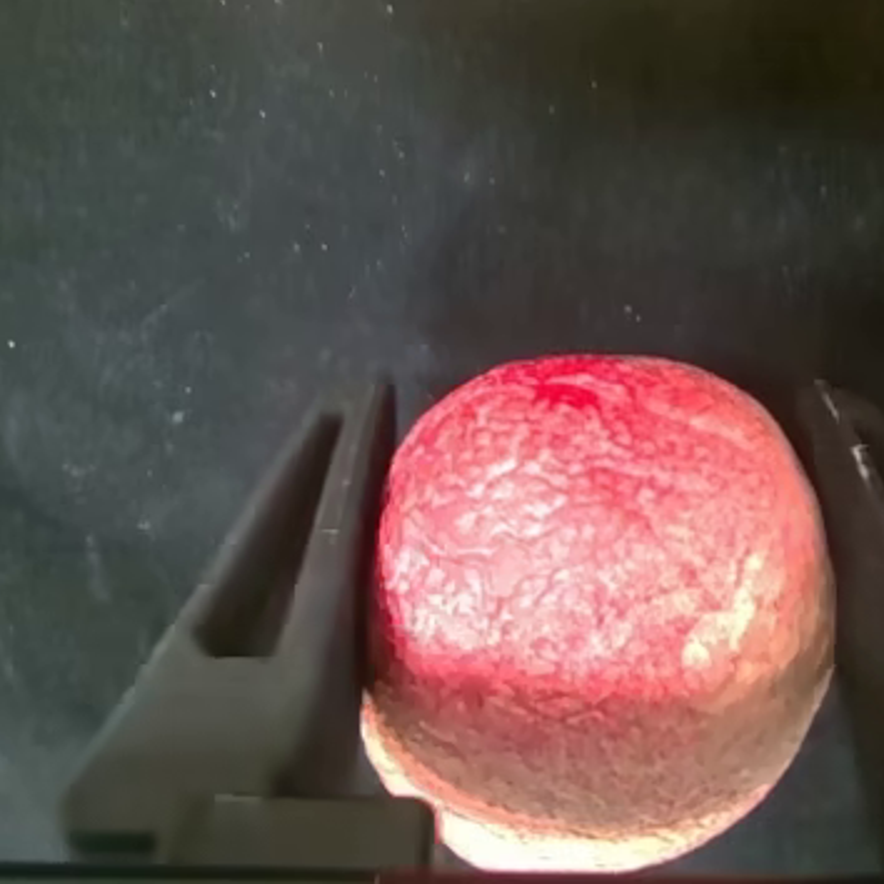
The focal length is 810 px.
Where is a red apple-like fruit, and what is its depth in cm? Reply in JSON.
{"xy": [600, 610], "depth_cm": 9.0}
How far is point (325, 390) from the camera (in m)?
0.135
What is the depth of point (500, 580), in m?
0.093
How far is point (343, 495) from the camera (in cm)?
10.2
